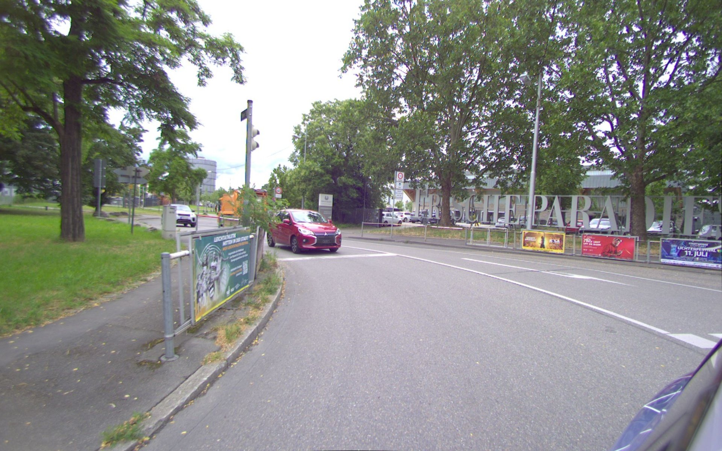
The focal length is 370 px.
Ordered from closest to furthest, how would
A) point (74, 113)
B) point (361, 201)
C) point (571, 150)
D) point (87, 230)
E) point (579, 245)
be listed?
1. point (74, 113)
2. point (87, 230)
3. point (579, 245)
4. point (571, 150)
5. point (361, 201)

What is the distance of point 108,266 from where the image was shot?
6603 millimetres

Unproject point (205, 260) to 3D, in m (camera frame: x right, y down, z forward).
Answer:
(-1.66, 0.42, 4.14)

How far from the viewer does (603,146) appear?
64.8 feet

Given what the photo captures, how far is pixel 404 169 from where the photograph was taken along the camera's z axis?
26.2 meters

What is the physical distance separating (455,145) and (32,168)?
28.2m

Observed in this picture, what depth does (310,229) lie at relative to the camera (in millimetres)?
12295

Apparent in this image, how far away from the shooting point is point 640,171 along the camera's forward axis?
18878 mm

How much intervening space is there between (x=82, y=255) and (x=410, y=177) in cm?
2345

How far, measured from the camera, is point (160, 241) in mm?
11122

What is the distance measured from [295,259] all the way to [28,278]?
6171 millimetres

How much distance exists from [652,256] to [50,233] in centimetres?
2107

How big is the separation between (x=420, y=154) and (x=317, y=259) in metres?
17.3

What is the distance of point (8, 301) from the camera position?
14.5 feet

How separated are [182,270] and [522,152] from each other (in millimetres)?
29866

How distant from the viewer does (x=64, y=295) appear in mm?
4878

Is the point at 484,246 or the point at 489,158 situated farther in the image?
the point at 489,158

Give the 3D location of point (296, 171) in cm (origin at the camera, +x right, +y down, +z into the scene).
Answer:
(-561, -446, 3513)

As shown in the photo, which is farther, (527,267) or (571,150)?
(571,150)

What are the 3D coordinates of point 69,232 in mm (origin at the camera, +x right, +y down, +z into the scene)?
(-7683, 286, 9985)

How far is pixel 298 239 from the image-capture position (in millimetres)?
12327

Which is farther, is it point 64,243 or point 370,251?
point 370,251

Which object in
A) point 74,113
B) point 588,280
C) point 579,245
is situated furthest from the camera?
point 579,245
